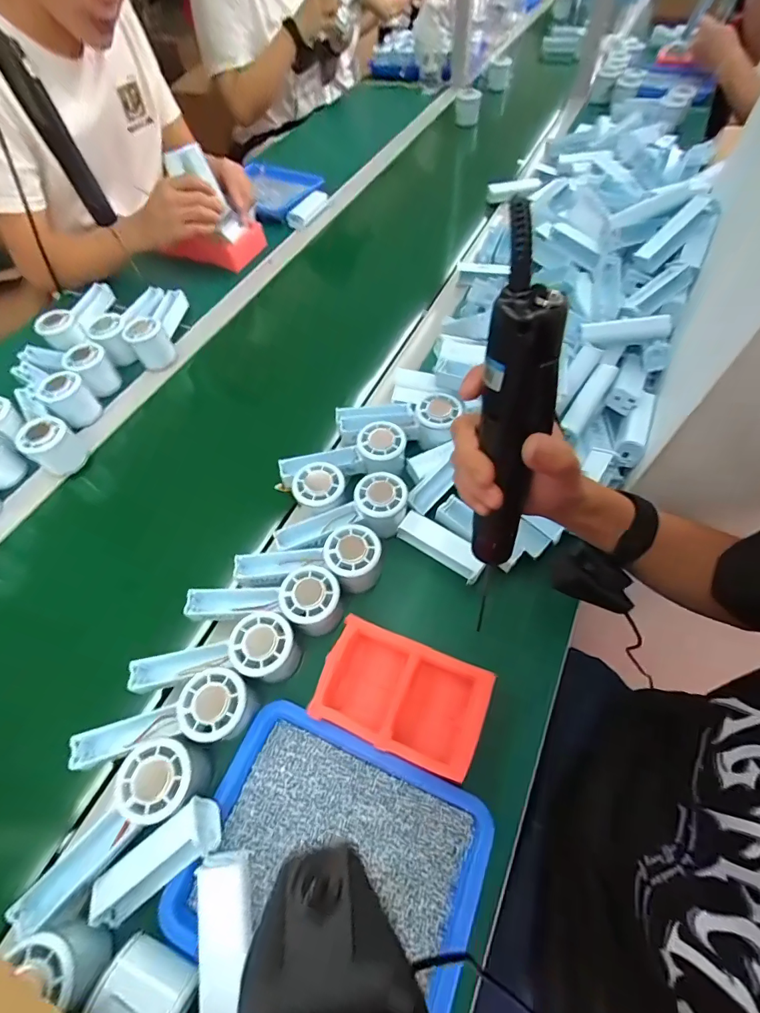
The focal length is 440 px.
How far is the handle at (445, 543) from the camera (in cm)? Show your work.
Endpoints: (403, 519), (481, 573)
Real span ≈ 10.4 cm
Span in pixels = √((481 − 403)² + (573 − 519)²) = 95 px
Distance = focal length × real span / span in pixels = 440 × 10.4 / 95 = 48.2 cm
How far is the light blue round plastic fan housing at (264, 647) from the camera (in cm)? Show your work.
Endpoints: (227, 651), (300, 651)
Real span ≈ 7.0 cm
Span in pixels = 300 − 227 = 73 px
Distance = focal length × real span / span in pixels = 440 × 7.0 / 73 = 42.2 cm
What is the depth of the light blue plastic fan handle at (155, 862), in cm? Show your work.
Endpoints: (88, 922), (219, 811)
Real span ≈ 13.0 cm
Span in pixels = √((219 − 88)² + (922 − 811)²) = 172 px
Distance = focal length × real span / span in pixels = 440 × 13.0 / 172 = 33.3 cm
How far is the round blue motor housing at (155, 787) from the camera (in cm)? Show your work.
Endpoints: (114, 782), (207, 782)
Real span ≈ 7.7 cm
Span in pixels = 207 − 114 = 93 px
Distance = focal length × real span / span in pixels = 440 × 7.7 / 93 = 36.4 cm
